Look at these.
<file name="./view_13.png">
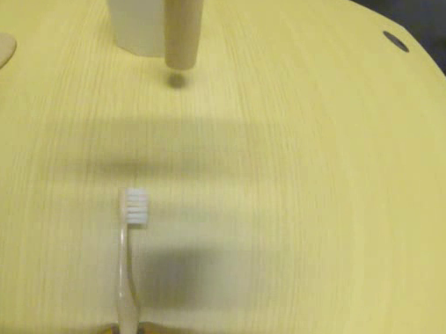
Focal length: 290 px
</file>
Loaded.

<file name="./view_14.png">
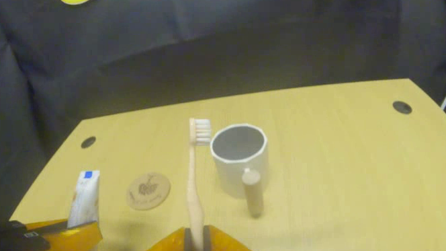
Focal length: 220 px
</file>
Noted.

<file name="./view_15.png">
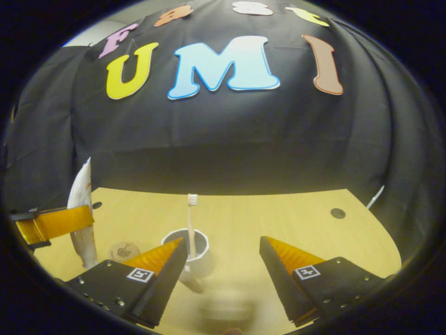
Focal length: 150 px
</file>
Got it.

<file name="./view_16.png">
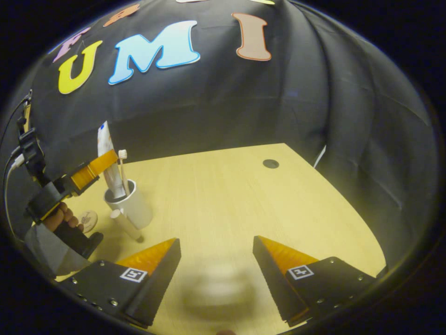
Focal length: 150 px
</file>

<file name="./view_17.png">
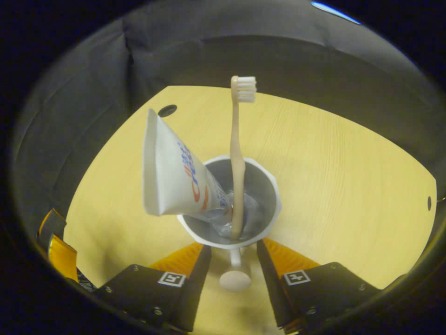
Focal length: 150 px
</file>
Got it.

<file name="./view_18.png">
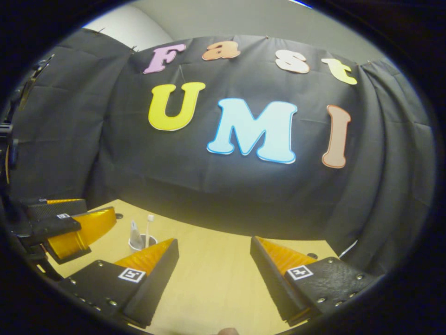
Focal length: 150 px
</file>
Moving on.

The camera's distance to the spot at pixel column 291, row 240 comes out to 56.4 cm.
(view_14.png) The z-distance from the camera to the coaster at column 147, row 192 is 36.8 cm.
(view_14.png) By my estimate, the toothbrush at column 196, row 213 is 14.8 cm from the camera.
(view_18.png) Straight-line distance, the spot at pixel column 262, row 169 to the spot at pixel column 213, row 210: 27.4 cm.
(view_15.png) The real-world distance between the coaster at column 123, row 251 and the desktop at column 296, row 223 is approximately 46.2 cm.
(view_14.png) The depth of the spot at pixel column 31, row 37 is 51.4 cm.
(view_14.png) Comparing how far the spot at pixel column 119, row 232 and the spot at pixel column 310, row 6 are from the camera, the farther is the spot at pixel column 310, row 6.
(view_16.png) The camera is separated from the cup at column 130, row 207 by 24.3 cm.
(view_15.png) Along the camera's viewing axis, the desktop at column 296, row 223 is 34.1 cm out.
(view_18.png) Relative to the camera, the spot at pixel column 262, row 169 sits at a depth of 55.9 cm.
